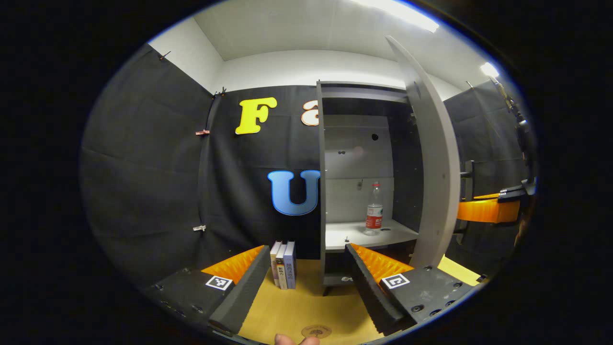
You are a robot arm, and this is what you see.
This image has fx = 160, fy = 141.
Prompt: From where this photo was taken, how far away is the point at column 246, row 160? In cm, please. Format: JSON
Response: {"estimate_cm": 91.7}

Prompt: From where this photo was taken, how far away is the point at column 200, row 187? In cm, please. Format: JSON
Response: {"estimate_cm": 82.7}

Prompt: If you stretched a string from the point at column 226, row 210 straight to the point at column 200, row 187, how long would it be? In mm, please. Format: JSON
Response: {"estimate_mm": 242}

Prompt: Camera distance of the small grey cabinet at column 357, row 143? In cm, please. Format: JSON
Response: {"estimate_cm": 73.4}

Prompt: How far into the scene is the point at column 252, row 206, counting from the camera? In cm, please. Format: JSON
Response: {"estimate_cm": 89.3}

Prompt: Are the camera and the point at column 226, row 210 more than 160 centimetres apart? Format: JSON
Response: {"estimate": false}

